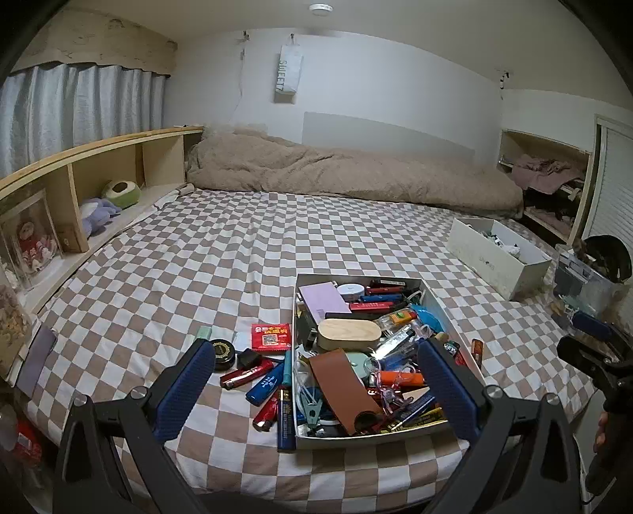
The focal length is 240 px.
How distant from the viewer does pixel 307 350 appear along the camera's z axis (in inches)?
13.05

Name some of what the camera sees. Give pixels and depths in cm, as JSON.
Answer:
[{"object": "red lighter", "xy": [246, 375], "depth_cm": 30.6}, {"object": "checkered bed", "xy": [158, 277], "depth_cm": 45.9}, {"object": "white container", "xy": [435, 305], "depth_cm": 42.7}, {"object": "blue lighter", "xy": [266, 386], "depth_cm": 29.8}, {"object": "round black tin", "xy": [222, 353], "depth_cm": 31.9}, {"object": "dark blue stick", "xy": [286, 419], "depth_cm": 25.2}]

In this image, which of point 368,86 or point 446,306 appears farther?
point 368,86

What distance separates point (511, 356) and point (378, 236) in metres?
0.55

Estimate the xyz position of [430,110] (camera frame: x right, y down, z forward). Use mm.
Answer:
(726, -1006, 1141)

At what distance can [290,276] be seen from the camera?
0.55m

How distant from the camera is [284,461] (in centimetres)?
21.4

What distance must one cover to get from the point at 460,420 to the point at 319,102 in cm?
147.3

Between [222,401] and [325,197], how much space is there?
987mm

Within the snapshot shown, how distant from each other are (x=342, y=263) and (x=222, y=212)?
0.49 metres

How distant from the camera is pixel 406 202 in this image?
112.7 cm

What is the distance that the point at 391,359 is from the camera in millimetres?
308

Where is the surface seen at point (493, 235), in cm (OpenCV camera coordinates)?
(71.0, -14.4, 76.4)

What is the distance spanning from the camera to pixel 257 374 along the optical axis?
314mm

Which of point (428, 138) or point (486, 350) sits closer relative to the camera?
point (486, 350)

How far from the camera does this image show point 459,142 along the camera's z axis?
1244mm

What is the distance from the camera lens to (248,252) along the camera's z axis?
0.62 meters

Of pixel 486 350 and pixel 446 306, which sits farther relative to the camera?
pixel 446 306
